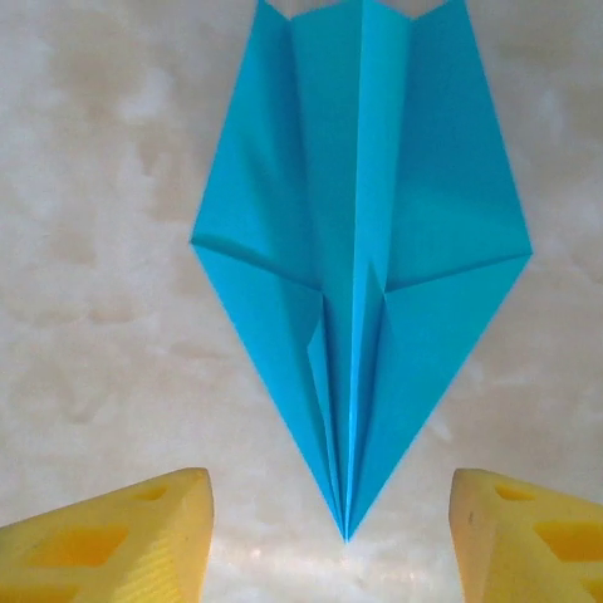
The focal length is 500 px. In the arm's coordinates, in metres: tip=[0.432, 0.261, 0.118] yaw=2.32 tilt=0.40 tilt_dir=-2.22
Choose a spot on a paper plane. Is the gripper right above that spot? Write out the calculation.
Paper plane: at (362, 251)
Where the gripper would land: (348, 391)
Offset right in the picture ≈ 0.006 m
Offset up in the picture ≈ 0.050 m
Picture right, in the arm's axes = (cos(yaw), sin(yaw)) = (cos(2.32), sin(2.32)) = (-0.681, 0.732)
Picture up, in the arm's axes = (-sin(yaw), cos(yaw)) = (-0.732, -0.681)
Move = offset right × picture right + offset up × picture up = 0.006 × (-0.681, 0.732) + 0.050 × (-0.732, -0.681) = (-0.041, -0.030) m
Goal = tip + move = (0.432, 0.261) + (-0.041, -0.030) = (0.391, 0.231) m
Length of the move = √((-0.041)² + (-0.030)²) = 0.051 m
Lined up (within 0.02 m)? 0.051 ≥ 0.02, so no
